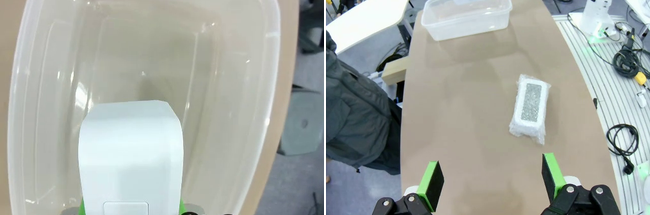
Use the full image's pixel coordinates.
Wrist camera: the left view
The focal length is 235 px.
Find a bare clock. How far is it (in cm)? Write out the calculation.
Pixel: (131, 155)
Endpoints: (81, 186), (180, 185)
Apparent size = sqrt((180 - 81)^2 + (186 - 185)^2) = 99 px
Actual size ≈ 4.2 cm
Depth = focal length * actual size / apparent size = 235 * 4.2 / 99 = 10.0 cm
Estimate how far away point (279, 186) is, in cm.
129.2
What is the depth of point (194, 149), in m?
0.28
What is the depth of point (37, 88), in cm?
19.6
